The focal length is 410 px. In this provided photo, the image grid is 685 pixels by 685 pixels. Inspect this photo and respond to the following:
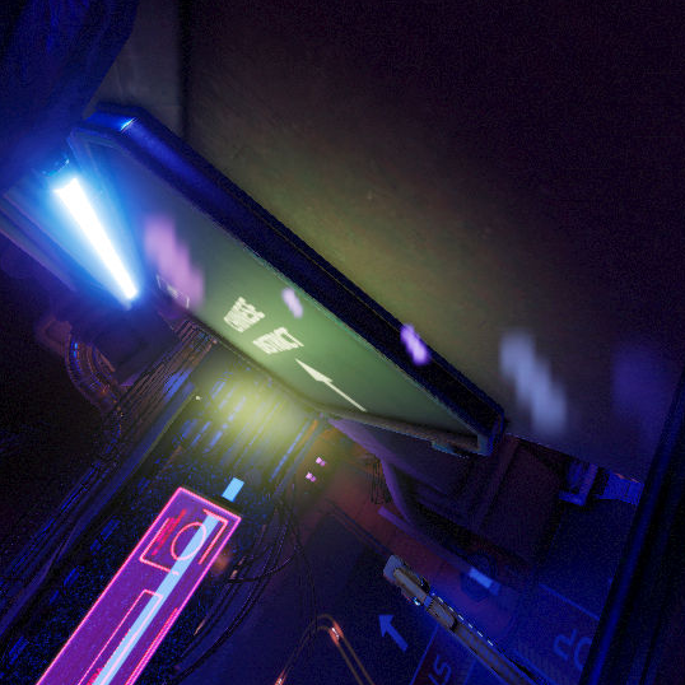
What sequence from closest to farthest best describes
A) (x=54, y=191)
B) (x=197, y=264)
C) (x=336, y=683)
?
1. (x=54, y=191)
2. (x=197, y=264)
3. (x=336, y=683)

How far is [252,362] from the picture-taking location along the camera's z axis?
36.4ft

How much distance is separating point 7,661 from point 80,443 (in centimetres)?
4606

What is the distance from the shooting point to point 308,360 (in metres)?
7.11

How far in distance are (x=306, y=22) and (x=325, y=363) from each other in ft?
15.7

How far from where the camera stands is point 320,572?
3036 centimetres

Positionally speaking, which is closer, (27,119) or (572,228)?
(27,119)

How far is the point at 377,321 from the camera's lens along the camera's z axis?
4.14m

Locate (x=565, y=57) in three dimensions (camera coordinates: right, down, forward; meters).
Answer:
(0.99, -1.26, 1.73)

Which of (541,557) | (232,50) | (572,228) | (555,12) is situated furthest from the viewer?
(541,557)

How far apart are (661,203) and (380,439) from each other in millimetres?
14213

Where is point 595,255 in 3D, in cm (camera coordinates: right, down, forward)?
(162, -56, 256)

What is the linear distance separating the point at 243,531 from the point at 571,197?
48.3ft

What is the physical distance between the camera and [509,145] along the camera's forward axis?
224 cm

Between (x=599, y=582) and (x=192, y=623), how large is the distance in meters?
14.3

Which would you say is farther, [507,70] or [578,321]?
[578,321]

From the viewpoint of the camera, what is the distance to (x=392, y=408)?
6.48m

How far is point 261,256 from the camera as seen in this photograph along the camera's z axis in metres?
3.71

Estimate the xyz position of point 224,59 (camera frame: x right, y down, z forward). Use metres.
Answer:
(-0.87, -2.11, 2.92)

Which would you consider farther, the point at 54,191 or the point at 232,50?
the point at 54,191

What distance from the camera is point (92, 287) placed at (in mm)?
13808

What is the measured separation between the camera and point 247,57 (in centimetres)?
279

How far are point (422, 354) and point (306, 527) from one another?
112 ft
